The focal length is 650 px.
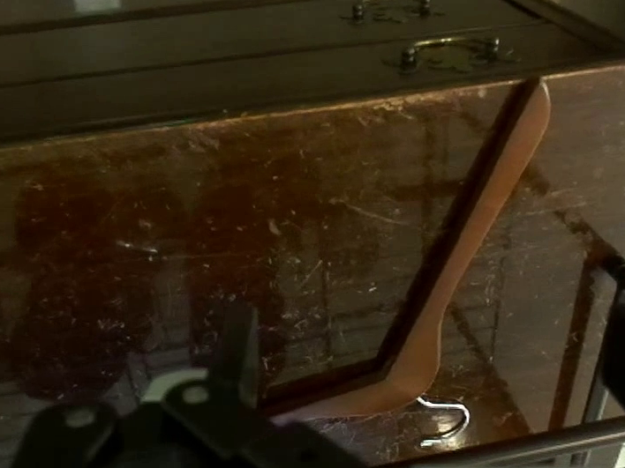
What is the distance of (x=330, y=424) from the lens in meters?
0.548

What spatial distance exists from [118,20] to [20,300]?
327 mm

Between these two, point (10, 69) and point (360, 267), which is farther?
point (10, 69)

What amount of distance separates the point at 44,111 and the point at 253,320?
0.333 meters

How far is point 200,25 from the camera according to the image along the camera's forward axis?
0.592m

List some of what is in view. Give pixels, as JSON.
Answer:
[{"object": "hanger", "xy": [463, 256]}]

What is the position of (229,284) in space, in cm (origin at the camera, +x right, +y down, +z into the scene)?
(-5.6, 3.4, 43.7)

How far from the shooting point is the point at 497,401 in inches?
22.23

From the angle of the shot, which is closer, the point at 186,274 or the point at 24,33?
the point at 186,274

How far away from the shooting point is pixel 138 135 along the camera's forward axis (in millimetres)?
367

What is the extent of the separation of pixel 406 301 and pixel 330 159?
137mm

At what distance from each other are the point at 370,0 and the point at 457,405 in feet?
1.278

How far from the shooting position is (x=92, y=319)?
43.4 cm

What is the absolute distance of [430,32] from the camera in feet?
1.761

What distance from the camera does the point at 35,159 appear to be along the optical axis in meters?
0.363

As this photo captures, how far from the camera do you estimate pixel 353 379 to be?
1.695 feet

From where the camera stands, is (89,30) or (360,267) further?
(89,30)

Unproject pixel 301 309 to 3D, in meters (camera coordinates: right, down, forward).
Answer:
(-0.008, 0.055, 0.463)
